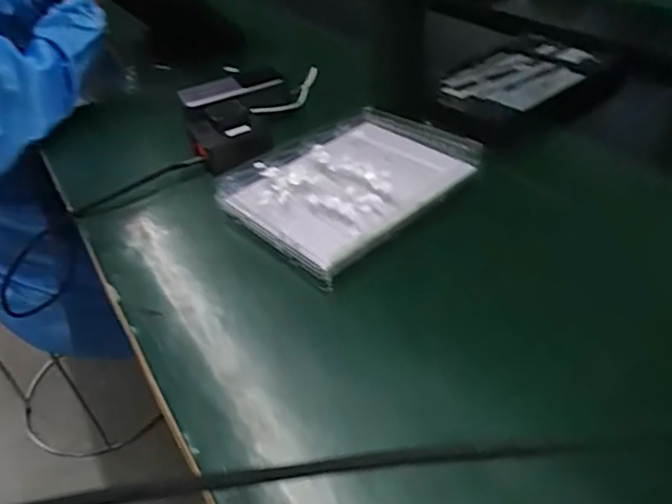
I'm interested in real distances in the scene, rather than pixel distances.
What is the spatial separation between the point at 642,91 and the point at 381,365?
112.9cm

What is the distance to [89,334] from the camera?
1.021 meters

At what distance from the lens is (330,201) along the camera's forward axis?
0.509 meters

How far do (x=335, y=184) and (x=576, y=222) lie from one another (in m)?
0.228

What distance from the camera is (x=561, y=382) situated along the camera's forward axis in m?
0.546

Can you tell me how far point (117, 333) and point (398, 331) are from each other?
2.240ft

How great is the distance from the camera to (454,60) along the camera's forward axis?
2.595 feet

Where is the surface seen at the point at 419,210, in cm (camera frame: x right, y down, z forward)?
(7.6, -3.7, 51.0)

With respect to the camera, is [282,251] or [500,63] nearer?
[282,251]

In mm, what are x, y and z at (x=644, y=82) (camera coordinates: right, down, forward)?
(698, -384, 1273)

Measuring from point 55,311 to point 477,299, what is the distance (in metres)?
0.802

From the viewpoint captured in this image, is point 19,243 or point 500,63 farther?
point 19,243

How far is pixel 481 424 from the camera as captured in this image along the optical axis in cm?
54.4

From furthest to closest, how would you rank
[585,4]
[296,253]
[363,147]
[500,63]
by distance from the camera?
[585,4]
[500,63]
[363,147]
[296,253]

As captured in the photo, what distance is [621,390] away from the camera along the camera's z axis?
1.804ft

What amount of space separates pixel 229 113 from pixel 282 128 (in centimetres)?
6.7

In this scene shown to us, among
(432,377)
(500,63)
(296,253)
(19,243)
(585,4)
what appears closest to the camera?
(296,253)

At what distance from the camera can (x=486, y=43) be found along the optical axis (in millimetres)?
796

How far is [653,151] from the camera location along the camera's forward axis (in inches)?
54.23

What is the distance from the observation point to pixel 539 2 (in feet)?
3.781

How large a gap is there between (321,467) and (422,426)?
1.201 feet

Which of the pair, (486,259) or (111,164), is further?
(111,164)

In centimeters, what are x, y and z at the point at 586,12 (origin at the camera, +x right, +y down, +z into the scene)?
(53.7, -51.5, 120.5)
